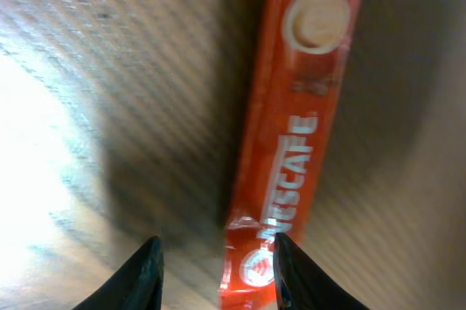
Would the gripper have to move left or right to meet the packet near (x=308, y=25)?
1: right
2: left

1

Teleop question: on the wrist feed, do I drive up or down to aim at the packet near (x=308, y=25)?
1: up
2: down

1

Forward gap along the gripper's axis between gripper tips and the packet near (x=308, y=25) (inches)?

0.5 inches

